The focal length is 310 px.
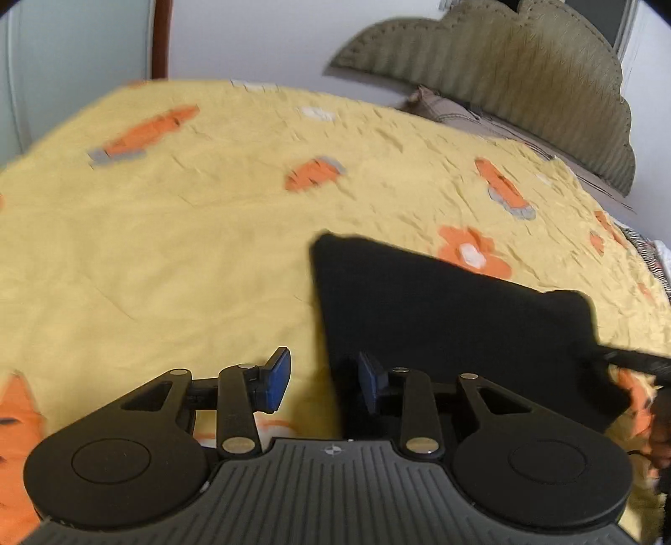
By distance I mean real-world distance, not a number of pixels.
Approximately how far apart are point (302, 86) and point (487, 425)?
1.389m

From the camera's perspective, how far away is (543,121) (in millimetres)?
1140

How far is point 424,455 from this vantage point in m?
0.058

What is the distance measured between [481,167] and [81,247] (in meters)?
0.616

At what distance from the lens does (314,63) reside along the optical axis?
3.471 feet

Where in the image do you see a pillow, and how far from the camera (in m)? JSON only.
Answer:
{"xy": [457, 113], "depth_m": 0.934}

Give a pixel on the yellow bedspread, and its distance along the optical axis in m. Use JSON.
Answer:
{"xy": [168, 252], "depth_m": 0.226}

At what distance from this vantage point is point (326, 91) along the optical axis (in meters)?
1.152

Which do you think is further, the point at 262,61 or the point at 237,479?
the point at 262,61

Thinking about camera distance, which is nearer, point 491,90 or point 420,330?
point 420,330

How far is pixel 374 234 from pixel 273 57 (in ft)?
3.886

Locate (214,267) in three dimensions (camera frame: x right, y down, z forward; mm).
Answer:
(-92, -12, 228)

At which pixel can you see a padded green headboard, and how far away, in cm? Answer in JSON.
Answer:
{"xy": [524, 84], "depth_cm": 101.8}

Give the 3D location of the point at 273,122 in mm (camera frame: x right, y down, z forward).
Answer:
(-95, -251, 436)

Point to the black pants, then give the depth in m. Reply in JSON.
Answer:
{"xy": [440, 310], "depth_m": 0.221}

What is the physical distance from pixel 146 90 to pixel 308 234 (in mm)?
552

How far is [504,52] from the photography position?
92.3 cm

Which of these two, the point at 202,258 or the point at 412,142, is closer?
the point at 202,258

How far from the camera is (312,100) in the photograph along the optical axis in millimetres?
554

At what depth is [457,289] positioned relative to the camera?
0.764ft

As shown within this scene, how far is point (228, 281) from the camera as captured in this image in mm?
223
